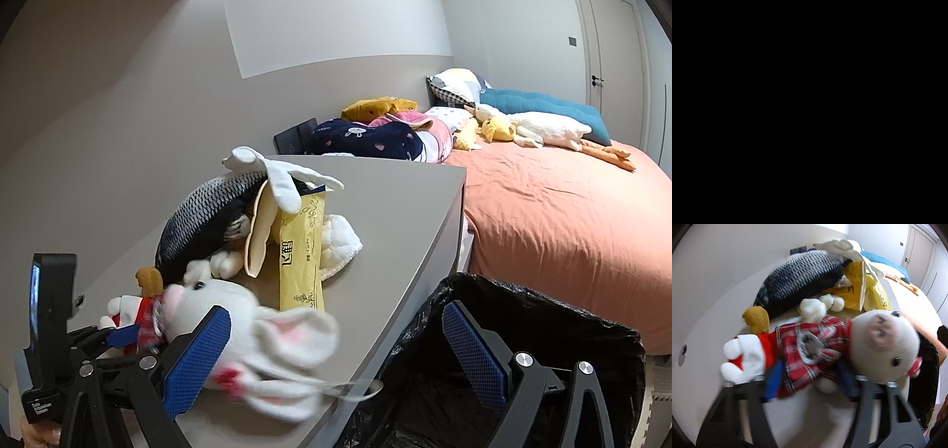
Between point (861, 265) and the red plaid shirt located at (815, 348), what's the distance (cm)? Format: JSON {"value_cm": 16.7}
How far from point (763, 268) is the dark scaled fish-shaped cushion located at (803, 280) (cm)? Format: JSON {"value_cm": 33.5}
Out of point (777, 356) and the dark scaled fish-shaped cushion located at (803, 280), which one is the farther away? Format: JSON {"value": "dark scaled fish-shaped cushion located at (803, 280)"}
